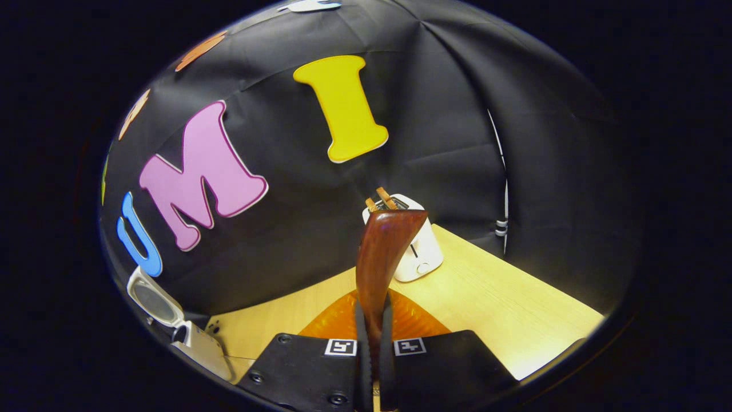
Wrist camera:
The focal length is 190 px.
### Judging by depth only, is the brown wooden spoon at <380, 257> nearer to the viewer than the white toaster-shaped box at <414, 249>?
yes

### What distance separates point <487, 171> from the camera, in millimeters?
429 mm

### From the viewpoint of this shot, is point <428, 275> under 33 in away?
yes

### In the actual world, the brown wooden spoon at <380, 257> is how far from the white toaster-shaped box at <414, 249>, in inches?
10.2 in

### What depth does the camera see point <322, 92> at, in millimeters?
318 mm

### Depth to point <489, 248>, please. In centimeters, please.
51.4 cm

